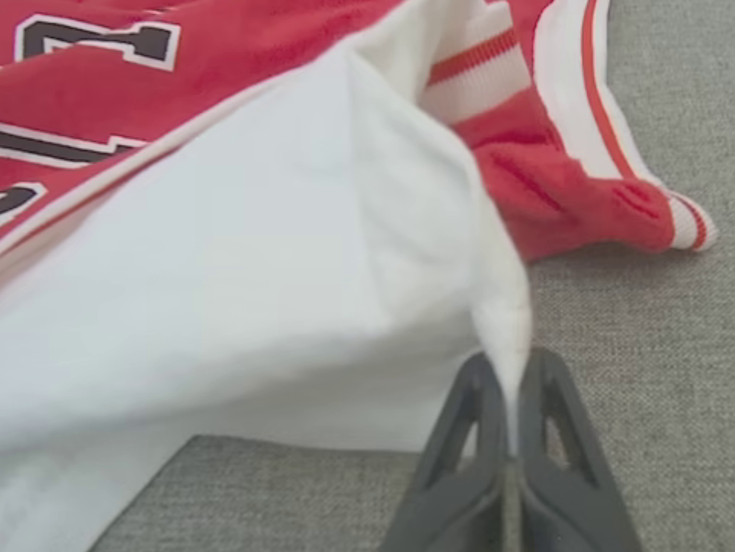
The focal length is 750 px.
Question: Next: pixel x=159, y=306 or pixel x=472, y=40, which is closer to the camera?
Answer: pixel x=159, y=306

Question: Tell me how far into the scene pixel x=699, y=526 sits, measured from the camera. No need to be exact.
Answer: 113 millimetres

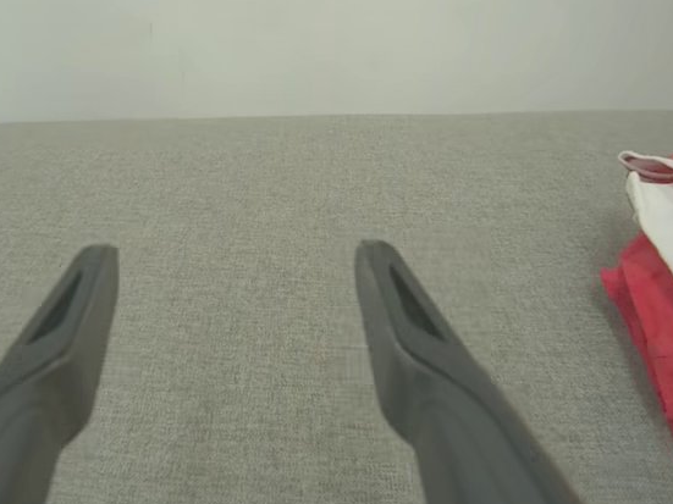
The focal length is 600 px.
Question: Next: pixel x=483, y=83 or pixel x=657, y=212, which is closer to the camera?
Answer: pixel x=657, y=212

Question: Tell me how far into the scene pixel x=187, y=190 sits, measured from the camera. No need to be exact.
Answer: 327 millimetres

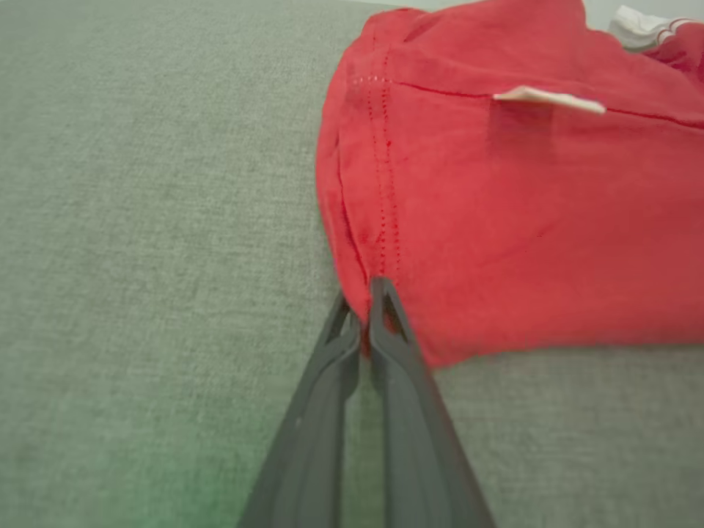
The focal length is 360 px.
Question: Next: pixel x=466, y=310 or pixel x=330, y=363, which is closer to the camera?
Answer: pixel x=330, y=363

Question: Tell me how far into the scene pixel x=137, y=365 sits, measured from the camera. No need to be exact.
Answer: 99 millimetres

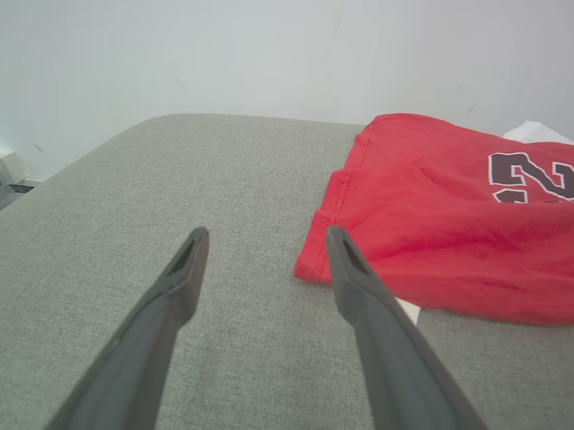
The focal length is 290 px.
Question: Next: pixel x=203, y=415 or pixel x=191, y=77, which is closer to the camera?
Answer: pixel x=203, y=415

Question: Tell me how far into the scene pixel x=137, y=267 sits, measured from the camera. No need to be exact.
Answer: 207 millimetres

